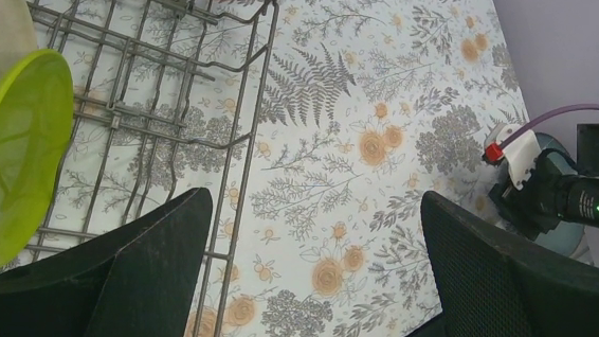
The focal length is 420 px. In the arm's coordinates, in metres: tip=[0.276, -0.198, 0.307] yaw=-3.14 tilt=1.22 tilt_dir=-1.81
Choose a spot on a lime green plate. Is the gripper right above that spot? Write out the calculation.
Lime green plate: at (30, 104)
Spot straight below the gripper: (147, 236)
Error right in the image ~ -0.106 m
Error up in the image ~ 0.091 m
Image right, in the arm's axes = (cos(yaw), sin(yaw)) = (cos(-3.14), sin(-3.14)) = (-1.000, -0.002)
Image up, in the arm's axes = (-sin(yaw), cos(yaw)) = (0.002, -1.000)
Move = error right * image right + error up * image up = -0.106 * (-1.000, -0.002) + 0.091 * (0.002, -1.000) = (0.106, -0.091) m
Goal = tip + move = (0.276, -0.198) + (0.106, -0.091) = (0.382, -0.289) m
Distance to move = sqrt(0.106**2 + (-0.091)**2) = 0.140 m
Lined up (within 0.02 m)? 0.140 >= 0.02, so no
